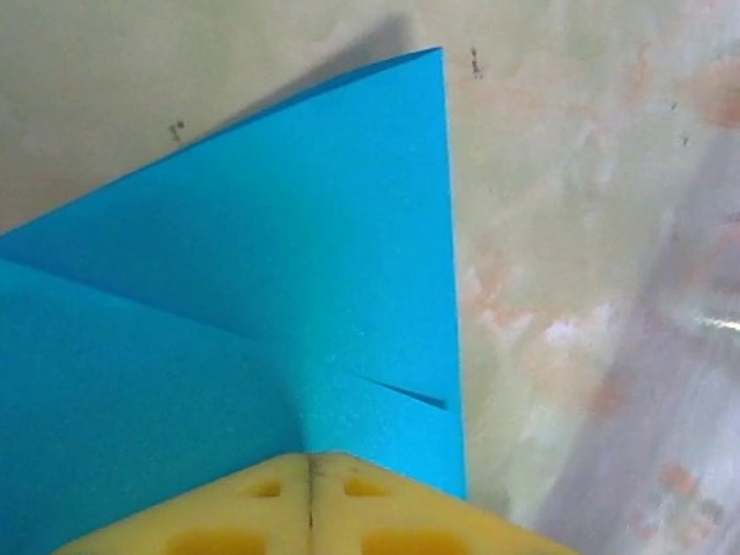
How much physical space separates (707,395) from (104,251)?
27.9 cm

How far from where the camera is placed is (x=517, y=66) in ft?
0.368

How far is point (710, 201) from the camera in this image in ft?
0.728

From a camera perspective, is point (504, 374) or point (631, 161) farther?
point (631, 161)

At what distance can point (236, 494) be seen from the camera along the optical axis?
0.078 m

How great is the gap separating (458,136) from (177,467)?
6.2 cm

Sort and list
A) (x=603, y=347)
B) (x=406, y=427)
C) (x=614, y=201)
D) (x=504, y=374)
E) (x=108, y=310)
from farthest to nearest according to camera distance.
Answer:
(x=603, y=347) > (x=614, y=201) > (x=504, y=374) > (x=406, y=427) > (x=108, y=310)

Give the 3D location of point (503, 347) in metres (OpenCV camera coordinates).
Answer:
(0.025, 0.013, 0.135)

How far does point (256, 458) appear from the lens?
84 millimetres

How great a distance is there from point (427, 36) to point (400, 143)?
0.053ft

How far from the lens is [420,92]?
0.090m

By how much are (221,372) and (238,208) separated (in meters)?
0.018

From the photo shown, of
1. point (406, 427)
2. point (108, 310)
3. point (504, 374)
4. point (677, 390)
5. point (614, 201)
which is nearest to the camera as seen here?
point (108, 310)

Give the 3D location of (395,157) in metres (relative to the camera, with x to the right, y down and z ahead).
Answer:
(0.003, -0.015, 0.089)

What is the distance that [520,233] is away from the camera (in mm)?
129

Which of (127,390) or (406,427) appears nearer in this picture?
(127,390)

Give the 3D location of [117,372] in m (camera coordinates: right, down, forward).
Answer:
(-0.025, 0.009, 0.067)

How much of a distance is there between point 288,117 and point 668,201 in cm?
14.4

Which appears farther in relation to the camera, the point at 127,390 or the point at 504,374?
the point at 504,374

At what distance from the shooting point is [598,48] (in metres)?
0.133

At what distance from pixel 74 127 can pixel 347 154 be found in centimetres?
3.4

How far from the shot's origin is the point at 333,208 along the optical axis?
0.273ft

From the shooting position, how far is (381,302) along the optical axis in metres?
0.095
